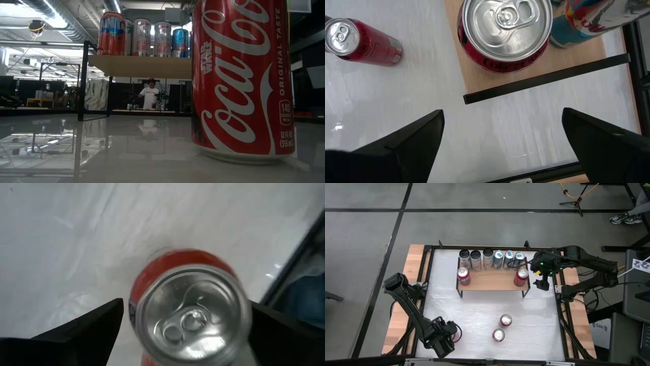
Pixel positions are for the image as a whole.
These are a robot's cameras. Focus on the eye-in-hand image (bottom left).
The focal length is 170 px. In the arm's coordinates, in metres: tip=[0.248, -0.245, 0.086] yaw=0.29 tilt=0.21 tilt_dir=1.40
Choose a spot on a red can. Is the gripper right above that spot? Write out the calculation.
Red can: pixel (190, 317)
Going straight down, the gripper lands at: (179, 304)
Error right in the picture ≈ -0.003 m
Error up in the picture ≈ 0.009 m, after correcting for the viewing angle (in raw pixels, the point is below the landing spot)
Picture right, in the arm's axes = (cos(yaw), sin(yaw)) = (cos(0.29), sin(0.29)) = (0.958, 0.286)
Picture up, in the arm's axes = (-sin(yaw), cos(yaw)) = (-0.286, 0.958)
Move = error right * picture right + error up * picture up = -0.003 * (0.958, 0.286) + 0.009 * (-0.286, 0.958) = (-0.005, 0.008) m
Target = tip + move = (0.248, -0.245) + (-0.005, 0.008) = (0.243, -0.237) m
Distance to move = sqrt((-0.005)^2 + 0.008^2) = 0.009 m
Lined up (within 0.02 m)? 0.009 < 0.02, so yes
